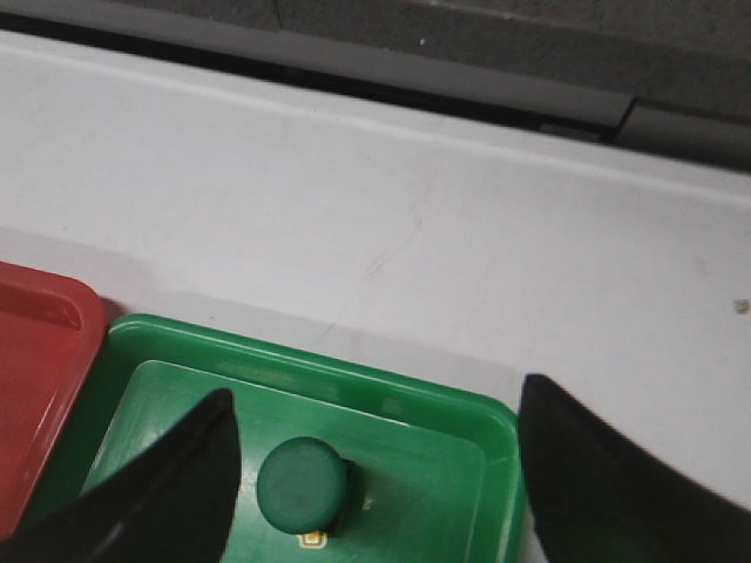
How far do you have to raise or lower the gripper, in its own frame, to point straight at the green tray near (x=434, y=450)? down by 0.135 meters
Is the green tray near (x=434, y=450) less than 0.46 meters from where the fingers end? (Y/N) Y
